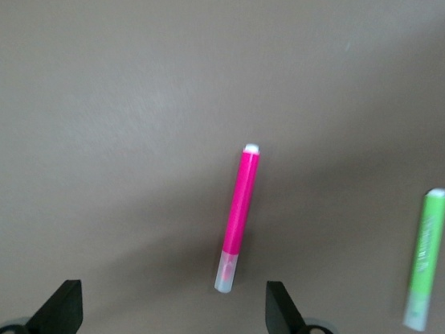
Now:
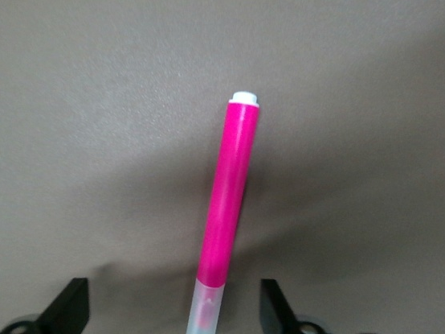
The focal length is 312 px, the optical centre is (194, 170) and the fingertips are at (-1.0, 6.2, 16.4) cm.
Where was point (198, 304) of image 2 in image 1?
[223, 265]
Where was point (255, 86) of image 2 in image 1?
[258, 136]
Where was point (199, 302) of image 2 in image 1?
[224, 263]
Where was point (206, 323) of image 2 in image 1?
[228, 277]
